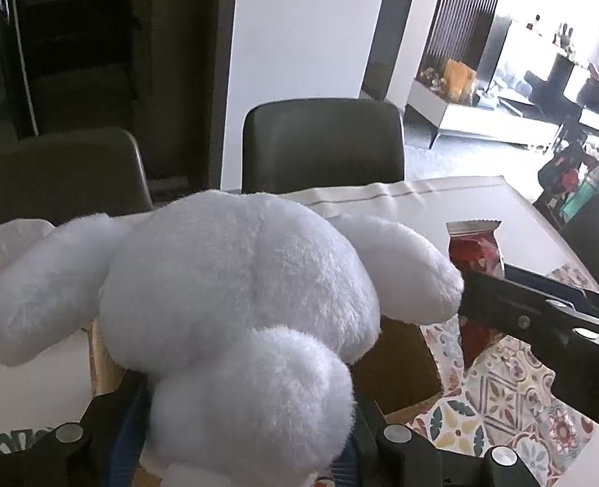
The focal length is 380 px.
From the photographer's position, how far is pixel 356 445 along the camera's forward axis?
0.08 m

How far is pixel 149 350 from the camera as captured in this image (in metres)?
0.08

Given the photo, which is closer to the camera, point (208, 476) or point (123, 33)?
point (208, 476)

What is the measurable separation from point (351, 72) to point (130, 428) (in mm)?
1618

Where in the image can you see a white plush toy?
[237, 304]

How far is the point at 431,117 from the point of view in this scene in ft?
8.23

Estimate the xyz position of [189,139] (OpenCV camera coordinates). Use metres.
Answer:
(-0.486, -0.476, 1.612)

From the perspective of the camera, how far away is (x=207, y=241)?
0.09 metres

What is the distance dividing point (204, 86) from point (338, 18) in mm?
609

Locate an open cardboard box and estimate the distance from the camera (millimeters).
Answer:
(396,372), 299 millimeters

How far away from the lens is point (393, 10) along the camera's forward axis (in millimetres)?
2593

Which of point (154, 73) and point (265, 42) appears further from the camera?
point (154, 73)

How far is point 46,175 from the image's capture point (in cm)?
43.5

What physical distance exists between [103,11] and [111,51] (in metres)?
0.18

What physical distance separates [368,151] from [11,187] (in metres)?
0.64

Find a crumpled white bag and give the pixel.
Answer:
(11,243)

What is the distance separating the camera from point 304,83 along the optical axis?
1.42 m

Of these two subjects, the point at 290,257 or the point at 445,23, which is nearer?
the point at 290,257

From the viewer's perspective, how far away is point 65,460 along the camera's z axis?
5.6cm

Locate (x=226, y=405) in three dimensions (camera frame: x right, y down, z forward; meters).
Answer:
(-0.014, 0.033, 0.070)
